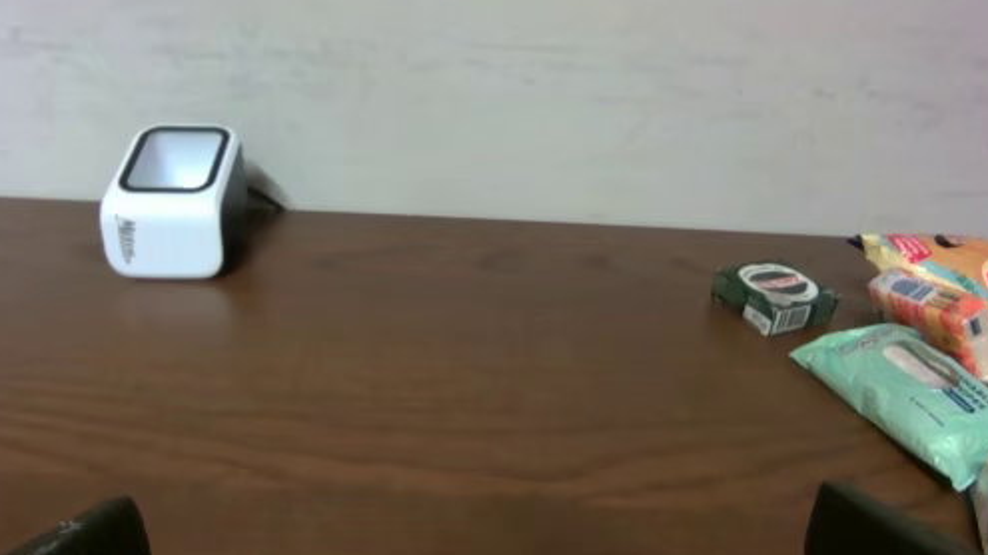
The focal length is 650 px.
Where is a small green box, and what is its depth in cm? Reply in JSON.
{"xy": [765, 288], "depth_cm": 46.6}
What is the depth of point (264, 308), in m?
0.47
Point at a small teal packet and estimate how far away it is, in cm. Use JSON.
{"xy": [895, 378], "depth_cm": 37.4}
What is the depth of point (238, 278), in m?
0.50
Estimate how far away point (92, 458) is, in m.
0.34
